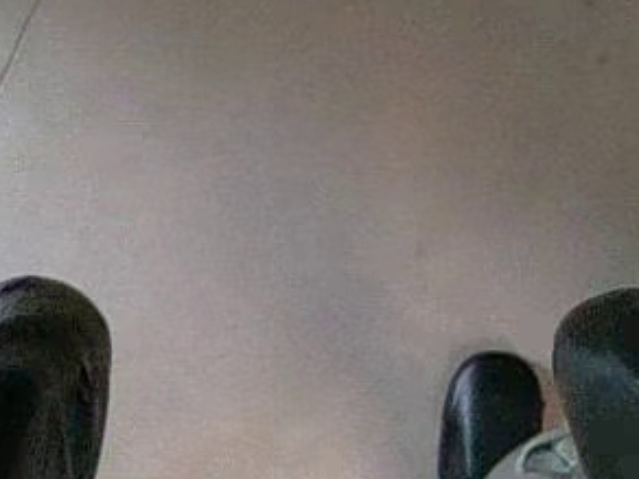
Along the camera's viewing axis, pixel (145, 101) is 63.0 centimetres out.
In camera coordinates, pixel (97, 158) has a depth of 63.4 centimetres.
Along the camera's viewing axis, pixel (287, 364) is 62.9 centimetres out.
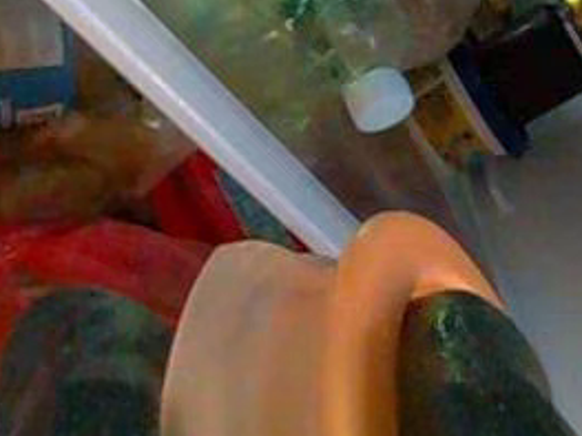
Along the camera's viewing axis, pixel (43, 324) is 9.0 centimetres out.
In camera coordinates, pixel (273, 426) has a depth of 7.5 centimetres.
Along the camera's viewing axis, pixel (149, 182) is 47.3 centimetres out.
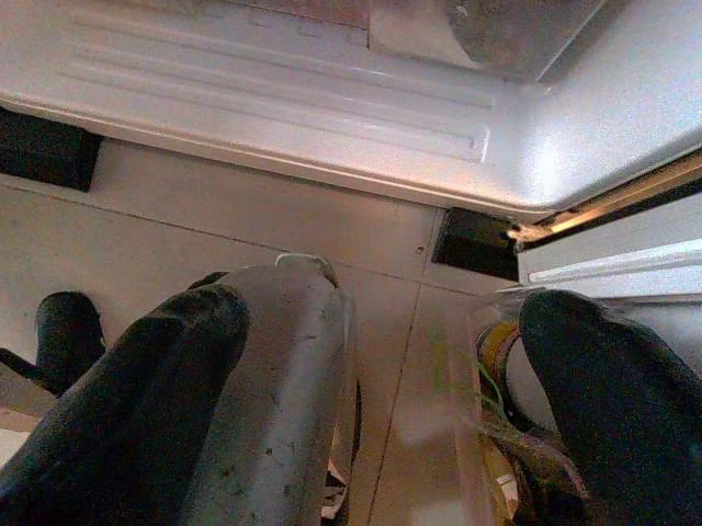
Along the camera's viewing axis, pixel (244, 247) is 53.7 centimetres out.
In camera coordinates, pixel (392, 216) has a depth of 53.6 centimetres.
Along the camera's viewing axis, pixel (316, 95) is 43.3 centimetres out.
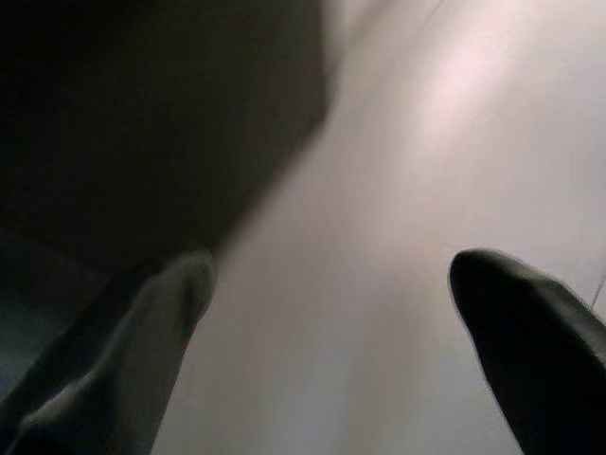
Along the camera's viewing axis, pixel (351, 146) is 82.9 centimetres out.
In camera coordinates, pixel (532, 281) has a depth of 7.3 centimetres.
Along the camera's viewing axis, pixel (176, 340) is 8.5 centimetres out.
